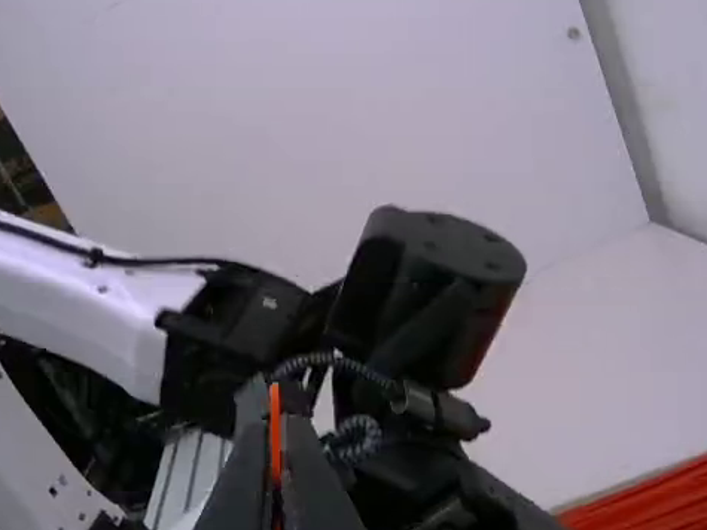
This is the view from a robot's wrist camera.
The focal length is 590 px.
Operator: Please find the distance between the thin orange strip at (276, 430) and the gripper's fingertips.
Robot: It's 11 mm.
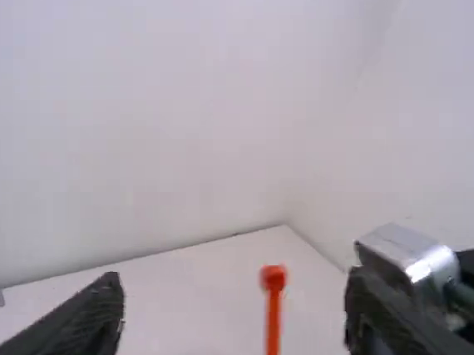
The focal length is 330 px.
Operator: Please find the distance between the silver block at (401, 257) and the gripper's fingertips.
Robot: It's 90 mm.
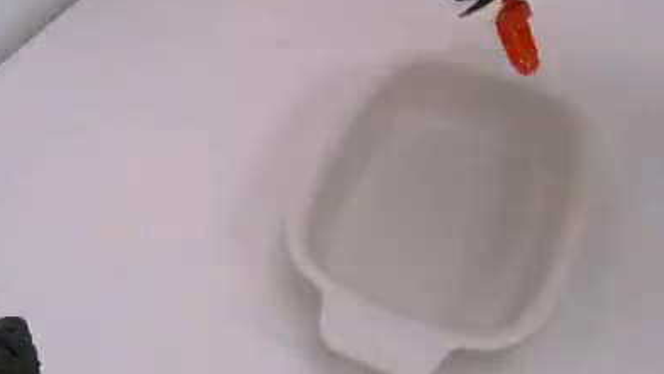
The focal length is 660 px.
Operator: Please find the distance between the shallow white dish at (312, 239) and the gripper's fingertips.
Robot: It's 274 mm.
